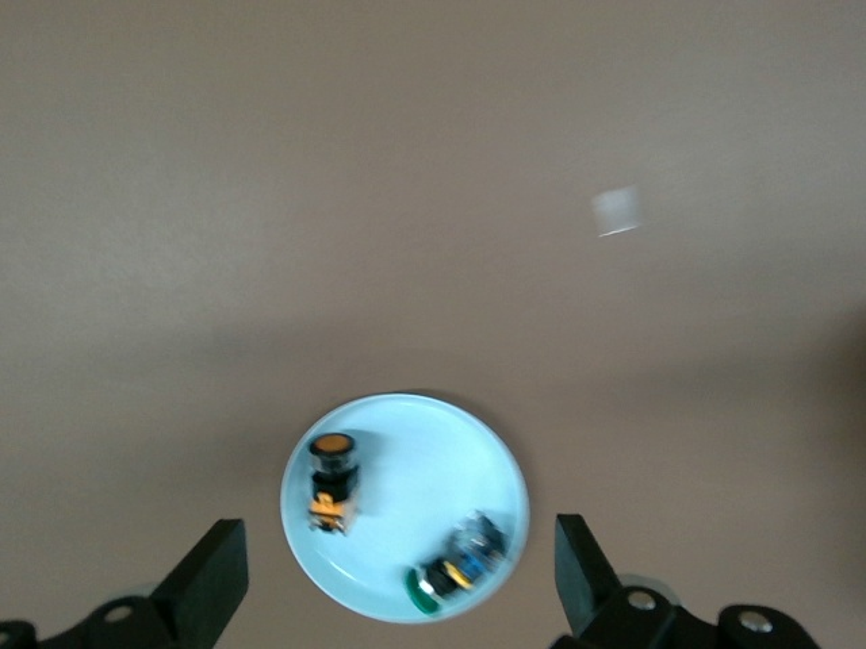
Along the gripper's pointing direction, the blue plate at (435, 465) lies ahead of the fingertips by 0.23 metres.
The straight-line distance between the gripper tips and the green cap is 0.26 metres.
